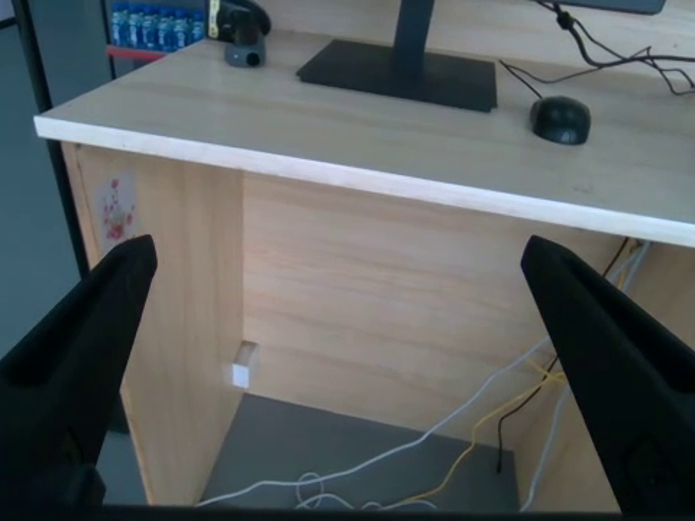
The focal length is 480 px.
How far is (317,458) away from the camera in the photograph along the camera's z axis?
1.131 meters

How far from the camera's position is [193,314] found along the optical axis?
0.775 meters

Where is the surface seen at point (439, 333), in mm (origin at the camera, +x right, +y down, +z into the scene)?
(195, 159, 1034)

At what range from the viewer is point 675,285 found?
0.750 meters

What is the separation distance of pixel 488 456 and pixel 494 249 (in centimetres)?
57.8

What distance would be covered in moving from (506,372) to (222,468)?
69.1 cm

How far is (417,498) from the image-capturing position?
3.592 feet

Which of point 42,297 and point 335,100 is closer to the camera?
point 335,100

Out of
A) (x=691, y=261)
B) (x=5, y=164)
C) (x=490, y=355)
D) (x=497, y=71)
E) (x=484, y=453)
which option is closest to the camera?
(x=497, y=71)

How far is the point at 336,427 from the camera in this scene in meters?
1.190

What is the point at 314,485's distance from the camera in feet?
3.555

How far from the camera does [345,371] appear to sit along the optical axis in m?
1.142

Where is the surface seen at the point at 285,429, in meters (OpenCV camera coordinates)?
(-0.159, 0.429, 1.175)

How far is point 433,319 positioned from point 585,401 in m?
0.923

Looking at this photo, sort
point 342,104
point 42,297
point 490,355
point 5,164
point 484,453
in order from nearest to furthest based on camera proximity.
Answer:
1. point 342,104
2. point 490,355
3. point 484,453
4. point 42,297
5. point 5,164

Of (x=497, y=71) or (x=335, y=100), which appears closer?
(x=335, y=100)

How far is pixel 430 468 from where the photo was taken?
114.4 centimetres

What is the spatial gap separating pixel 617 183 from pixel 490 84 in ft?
0.714

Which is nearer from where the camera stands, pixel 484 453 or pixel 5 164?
pixel 484 453

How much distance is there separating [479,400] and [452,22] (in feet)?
2.645

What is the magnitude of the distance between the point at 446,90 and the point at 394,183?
215 mm

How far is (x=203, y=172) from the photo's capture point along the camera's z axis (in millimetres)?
695

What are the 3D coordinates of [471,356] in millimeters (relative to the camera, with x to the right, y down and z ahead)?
(268, 213, 1056)
